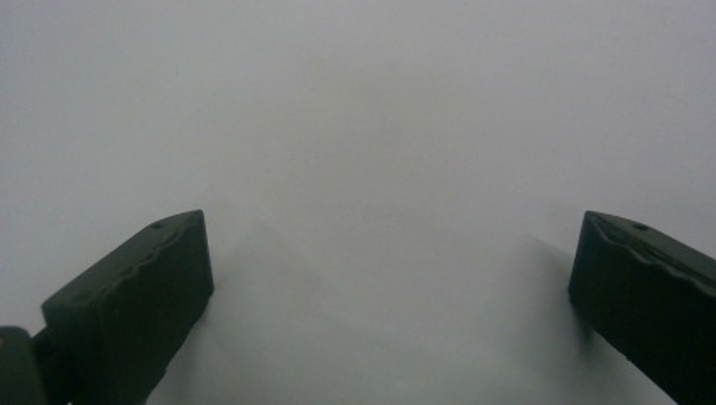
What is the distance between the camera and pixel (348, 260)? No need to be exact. Somewhere near 4 in.
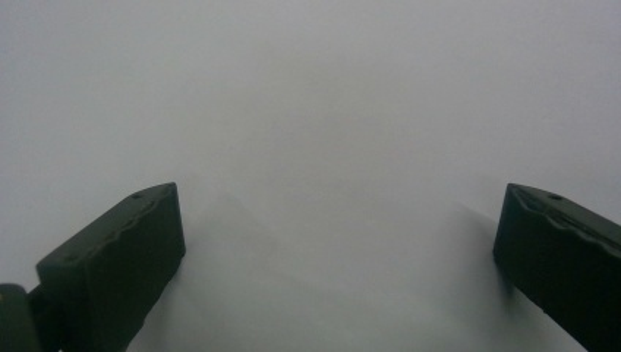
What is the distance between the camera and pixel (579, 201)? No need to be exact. Somewhere near 4 in.
